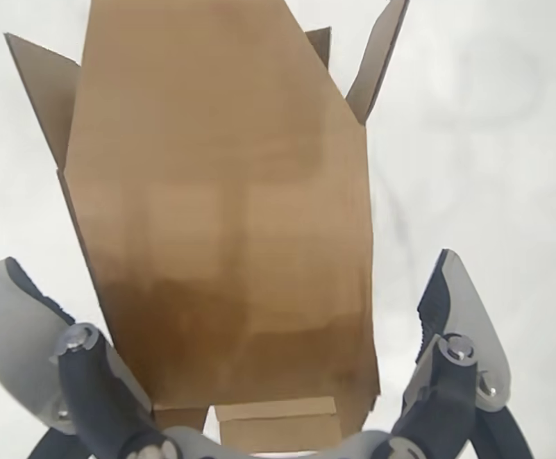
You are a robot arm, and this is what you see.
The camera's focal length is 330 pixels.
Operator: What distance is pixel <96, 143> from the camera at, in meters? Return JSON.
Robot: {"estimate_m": 0.080}
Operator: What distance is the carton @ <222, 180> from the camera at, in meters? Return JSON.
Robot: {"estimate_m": 0.082}
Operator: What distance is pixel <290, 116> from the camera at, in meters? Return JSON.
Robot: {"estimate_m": 0.079}
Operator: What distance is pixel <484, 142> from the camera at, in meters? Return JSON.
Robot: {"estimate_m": 0.189}
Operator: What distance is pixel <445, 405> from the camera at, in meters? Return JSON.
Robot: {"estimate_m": 0.066}
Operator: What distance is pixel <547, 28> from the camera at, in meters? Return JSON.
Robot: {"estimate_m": 0.179}
